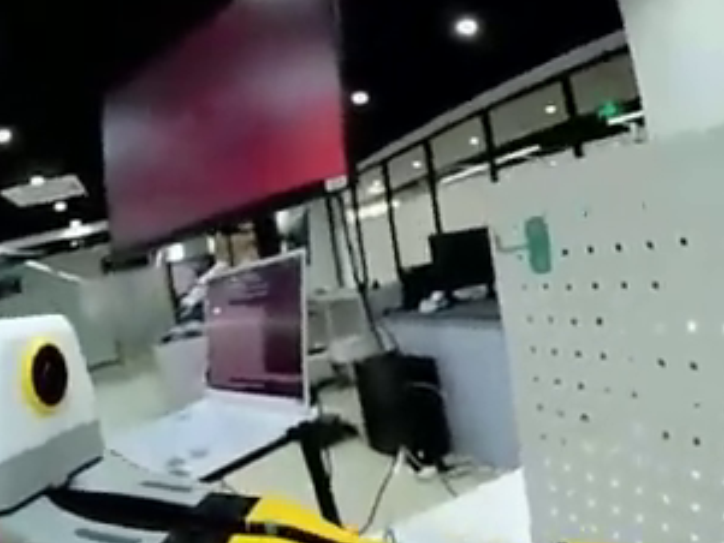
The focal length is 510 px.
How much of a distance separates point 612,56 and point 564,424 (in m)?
3.759

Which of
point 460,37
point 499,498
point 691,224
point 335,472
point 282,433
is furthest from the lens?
point 460,37

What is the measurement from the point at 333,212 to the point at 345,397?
8.562 feet

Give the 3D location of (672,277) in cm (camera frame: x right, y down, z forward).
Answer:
(18.5, 0.1, 26.5)

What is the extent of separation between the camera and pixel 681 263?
10.12 inches

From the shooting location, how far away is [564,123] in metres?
3.783

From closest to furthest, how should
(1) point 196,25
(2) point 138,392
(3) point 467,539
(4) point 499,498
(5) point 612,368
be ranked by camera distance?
(5) point 612,368 < (3) point 467,539 < (4) point 499,498 < (1) point 196,25 < (2) point 138,392

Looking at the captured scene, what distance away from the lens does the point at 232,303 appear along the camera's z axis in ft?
3.000

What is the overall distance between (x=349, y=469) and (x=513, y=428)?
1.035 m

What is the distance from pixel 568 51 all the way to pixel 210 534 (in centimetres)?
417.2

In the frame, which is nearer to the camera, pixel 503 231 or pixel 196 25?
pixel 503 231

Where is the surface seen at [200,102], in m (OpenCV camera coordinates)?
(-0.262, -0.264, 0.744)

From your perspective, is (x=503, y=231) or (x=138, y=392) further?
(x=138, y=392)

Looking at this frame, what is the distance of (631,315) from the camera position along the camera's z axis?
29.9 centimetres

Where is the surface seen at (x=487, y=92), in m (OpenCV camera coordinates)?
(1.100, -1.693, 4.448)

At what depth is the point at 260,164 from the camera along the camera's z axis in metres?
0.678

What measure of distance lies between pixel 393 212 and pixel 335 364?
191.5cm

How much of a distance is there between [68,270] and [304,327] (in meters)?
5.975

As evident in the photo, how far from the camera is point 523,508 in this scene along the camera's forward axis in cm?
54.3

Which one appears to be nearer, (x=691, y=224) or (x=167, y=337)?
(x=691, y=224)

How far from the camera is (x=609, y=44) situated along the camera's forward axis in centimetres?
316.4

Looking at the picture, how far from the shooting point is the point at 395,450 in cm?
272.5

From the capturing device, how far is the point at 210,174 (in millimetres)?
737
